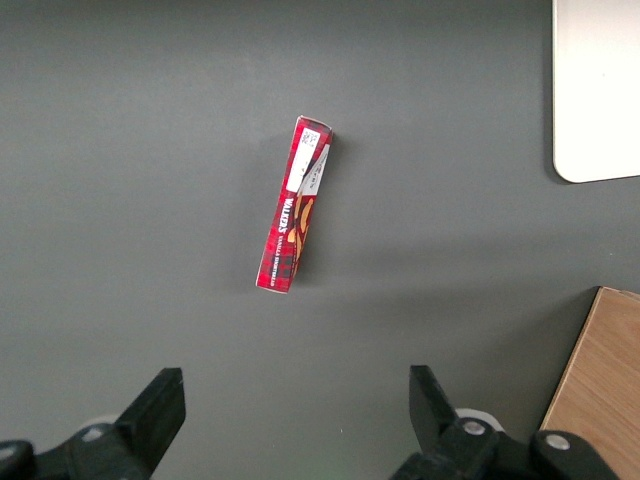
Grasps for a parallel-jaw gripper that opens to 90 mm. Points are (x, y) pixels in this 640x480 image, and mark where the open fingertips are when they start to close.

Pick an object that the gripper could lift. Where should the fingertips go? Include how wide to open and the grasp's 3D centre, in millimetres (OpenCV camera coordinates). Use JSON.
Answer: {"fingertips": [[260, 216], [311, 220]], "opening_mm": 63, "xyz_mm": [-46, -33, 484]}

